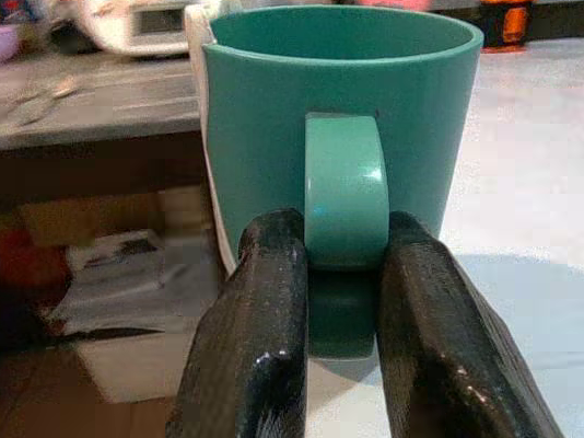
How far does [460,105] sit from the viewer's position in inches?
4.54

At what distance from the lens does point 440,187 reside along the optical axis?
0.420ft

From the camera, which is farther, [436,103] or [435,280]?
[436,103]

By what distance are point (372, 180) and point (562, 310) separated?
16.0 cm

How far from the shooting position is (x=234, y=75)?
0.330 ft

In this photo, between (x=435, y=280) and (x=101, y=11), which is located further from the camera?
(x=101, y=11)

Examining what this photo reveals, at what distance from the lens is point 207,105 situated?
116mm

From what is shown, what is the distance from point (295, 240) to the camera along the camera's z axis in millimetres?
79

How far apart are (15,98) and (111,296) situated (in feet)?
1.52

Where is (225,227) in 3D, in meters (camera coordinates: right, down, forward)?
(-0.020, 0.003, 0.139)

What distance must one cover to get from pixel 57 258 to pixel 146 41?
0.63 meters

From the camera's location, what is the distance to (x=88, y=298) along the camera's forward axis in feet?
3.11

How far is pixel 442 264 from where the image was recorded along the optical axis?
70 millimetres

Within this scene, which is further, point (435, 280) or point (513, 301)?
point (513, 301)

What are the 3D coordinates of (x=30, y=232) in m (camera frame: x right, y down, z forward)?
(-0.614, 0.032, 1.061)

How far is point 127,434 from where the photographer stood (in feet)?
3.18

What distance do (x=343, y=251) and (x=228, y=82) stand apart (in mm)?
52

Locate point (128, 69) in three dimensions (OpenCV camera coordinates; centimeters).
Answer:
(-28.5, -26.1, 77.7)

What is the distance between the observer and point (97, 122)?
49.7 centimetres

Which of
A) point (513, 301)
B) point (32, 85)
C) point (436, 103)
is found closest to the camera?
point (436, 103)

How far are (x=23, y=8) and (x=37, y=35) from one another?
0.196 ft

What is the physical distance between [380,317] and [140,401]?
110.4 centimetres

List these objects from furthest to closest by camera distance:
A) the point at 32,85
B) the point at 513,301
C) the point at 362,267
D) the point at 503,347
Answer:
the point at 32,85 > the point at 513,301 > the point at 362,267 > the point at 503,347
